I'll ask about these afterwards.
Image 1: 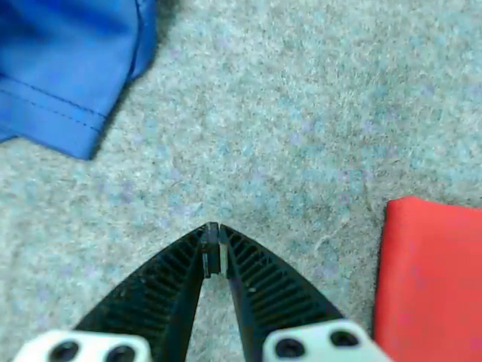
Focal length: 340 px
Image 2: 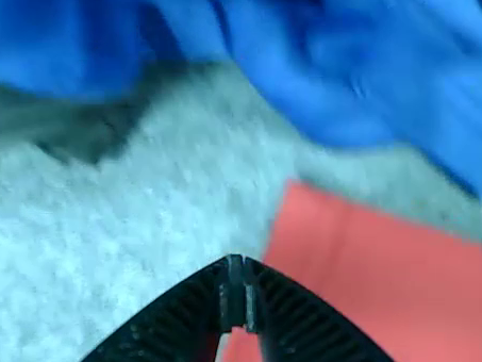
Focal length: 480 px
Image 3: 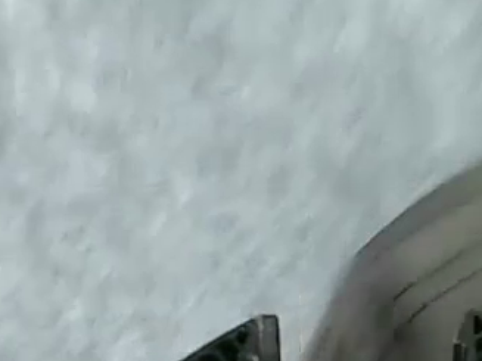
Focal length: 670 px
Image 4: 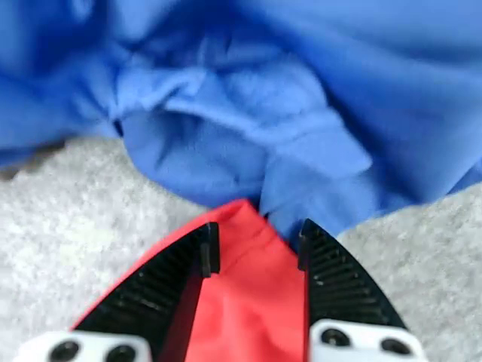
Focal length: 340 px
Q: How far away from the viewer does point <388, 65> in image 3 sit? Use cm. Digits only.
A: 19.8
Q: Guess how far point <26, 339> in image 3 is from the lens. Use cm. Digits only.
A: 21.5
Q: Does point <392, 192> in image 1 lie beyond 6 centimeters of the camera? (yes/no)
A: yes
